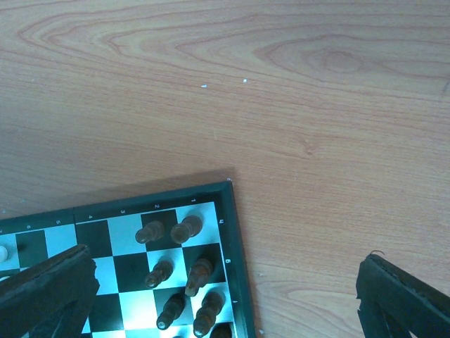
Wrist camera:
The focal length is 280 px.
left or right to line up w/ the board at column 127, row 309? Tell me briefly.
Left, that's it.
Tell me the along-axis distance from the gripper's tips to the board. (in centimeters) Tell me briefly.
The board: 8.3 centimetres.
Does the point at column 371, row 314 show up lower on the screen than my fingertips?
Yes.
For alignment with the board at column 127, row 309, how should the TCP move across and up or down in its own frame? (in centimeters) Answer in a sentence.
Go 8.5 centimetres to the left and 13.5 centimetres down.
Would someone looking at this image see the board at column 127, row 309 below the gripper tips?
Yes.
